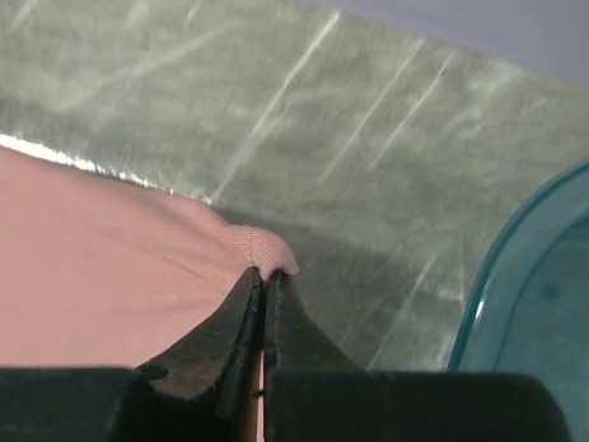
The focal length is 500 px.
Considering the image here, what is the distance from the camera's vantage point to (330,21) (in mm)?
261

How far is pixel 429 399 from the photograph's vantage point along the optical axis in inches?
1.30

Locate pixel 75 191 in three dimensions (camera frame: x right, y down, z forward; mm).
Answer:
(-119, -16, 269)

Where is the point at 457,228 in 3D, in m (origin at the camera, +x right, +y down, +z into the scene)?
(0.082, 0.004, 0.254)

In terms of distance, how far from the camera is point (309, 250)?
25.8 cm

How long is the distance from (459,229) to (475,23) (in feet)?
0.347

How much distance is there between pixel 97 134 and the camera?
267 millimetres

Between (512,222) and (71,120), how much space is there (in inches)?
8.82

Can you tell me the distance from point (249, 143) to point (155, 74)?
64 mm

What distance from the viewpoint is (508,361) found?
251 mm

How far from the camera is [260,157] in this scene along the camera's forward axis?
0.261m

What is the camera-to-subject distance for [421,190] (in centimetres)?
25.6

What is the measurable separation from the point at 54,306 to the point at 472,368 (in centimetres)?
21.8

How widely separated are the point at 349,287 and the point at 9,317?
189mm

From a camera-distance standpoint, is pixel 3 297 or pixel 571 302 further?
pixel 3 297

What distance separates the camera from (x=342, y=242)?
10.13 inches

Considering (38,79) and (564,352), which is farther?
(38,79)

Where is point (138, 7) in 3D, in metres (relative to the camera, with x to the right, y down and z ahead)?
(-0.085, -0.116, 0.268)

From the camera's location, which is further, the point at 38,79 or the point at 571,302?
the point at 38,79

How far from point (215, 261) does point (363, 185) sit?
0.281 feet

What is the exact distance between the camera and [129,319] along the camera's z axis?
27.0cm
